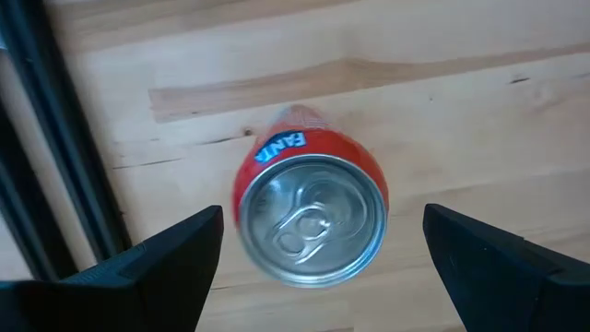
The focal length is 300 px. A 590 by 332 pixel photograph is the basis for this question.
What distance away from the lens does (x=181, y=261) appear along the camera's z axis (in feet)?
0.250

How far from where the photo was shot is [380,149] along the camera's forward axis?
0.227 m

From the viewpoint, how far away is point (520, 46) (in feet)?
0.672

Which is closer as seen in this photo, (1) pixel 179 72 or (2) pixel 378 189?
(2) pixel 378 189

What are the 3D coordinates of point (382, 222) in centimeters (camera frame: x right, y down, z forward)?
(3.1, 2.0, 11.0)

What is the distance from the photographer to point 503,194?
0.238m

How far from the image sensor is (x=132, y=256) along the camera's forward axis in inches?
2.69

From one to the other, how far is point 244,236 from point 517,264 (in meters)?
0.082

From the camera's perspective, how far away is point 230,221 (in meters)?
0.244

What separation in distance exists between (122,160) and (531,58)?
1.011 ft

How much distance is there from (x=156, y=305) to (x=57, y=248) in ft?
0.778

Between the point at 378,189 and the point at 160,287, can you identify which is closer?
the point at 160,287

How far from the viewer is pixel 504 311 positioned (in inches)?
2.75

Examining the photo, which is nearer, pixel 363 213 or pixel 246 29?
pixel 363 213

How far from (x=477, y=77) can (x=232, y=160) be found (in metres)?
0.188

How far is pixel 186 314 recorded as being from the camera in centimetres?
8.0

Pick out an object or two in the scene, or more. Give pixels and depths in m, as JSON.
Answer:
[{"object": "upright orange can", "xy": [311, 212], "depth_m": 0.109}]

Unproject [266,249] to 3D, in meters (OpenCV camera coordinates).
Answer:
(-0.011, 0.030, 0.112)
